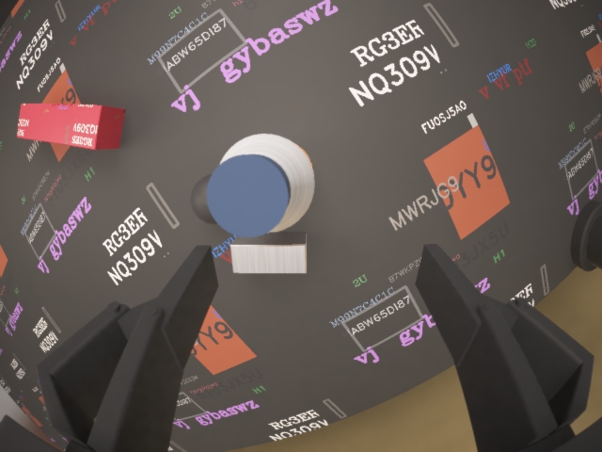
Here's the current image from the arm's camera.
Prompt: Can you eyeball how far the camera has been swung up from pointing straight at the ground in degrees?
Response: 15

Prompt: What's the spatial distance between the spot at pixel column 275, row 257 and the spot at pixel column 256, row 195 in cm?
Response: 11.0

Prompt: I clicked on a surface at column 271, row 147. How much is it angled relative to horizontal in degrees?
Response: 65

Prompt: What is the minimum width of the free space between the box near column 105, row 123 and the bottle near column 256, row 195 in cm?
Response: 13.4

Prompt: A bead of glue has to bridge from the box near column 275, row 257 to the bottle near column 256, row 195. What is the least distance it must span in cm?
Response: 2.5

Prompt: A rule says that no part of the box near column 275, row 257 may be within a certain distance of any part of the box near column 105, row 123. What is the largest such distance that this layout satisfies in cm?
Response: 14.4

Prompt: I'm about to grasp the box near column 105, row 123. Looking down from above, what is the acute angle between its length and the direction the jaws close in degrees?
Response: 14

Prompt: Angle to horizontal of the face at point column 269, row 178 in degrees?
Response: 0

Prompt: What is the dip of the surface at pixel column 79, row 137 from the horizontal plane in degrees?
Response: 0

